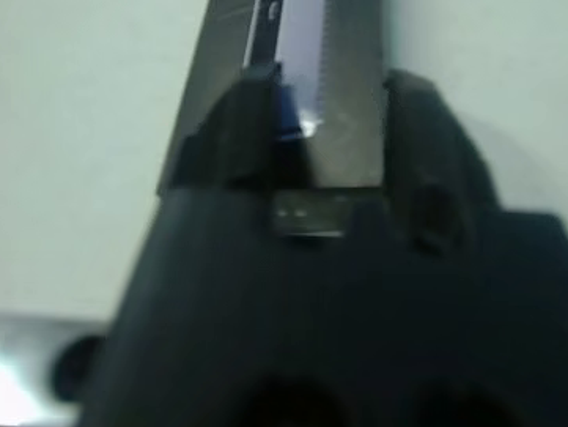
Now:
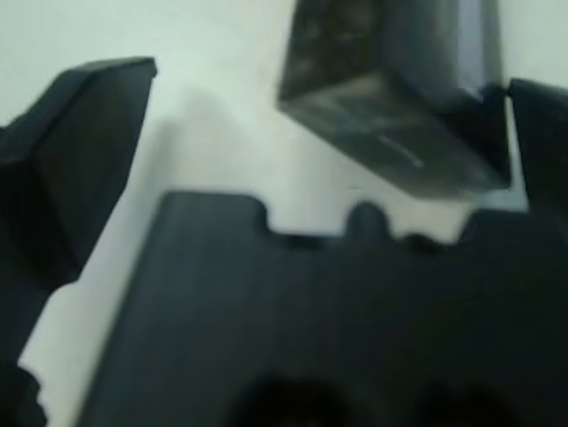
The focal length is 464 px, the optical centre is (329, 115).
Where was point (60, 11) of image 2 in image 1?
[49, 69]
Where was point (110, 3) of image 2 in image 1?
[86, 59]
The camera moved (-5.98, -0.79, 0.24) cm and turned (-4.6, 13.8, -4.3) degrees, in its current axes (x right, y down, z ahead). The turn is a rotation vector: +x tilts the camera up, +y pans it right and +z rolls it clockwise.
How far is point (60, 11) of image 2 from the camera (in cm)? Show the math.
Match in image 1: (49, 69)
Lens distortion: small
Without the rotation = (49, 69) rotated by (4.6, -13.8, 4.3) degrees = (-132, -13)
Parallax in x = -132 − 60 = -192 px
Pixels from centre = -132 − 329 = -461 px
Depth = (focal length × move right − pixels from centre × move ahead) / parallax = (464 × (-5.98) − (-461) × 0.24) / (-192) = (-2774.72 − (-110.64)) / (-192) = -2664.08 / (-192) = 13.9 cm
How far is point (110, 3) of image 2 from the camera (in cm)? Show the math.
Match in image 1: (86, 59)
Lens distortion: small
Without the rotation = (86, 59) rotated by (4.6, -13.8, 4.3) degrees = (-79, -20)
Parallax in x = -79 − 110 = -189 px
Pixels from centre = -79 − 329 = -408 px
Depth = (focal length × move right − pixels from centre × move ahead) / parallax = (464 × (-5.98) − (-408) × 0.24) / (-189) = (-2774.72 − (-97.92)) / (-189) = -2676.8 / (-189) = 14.2 cm
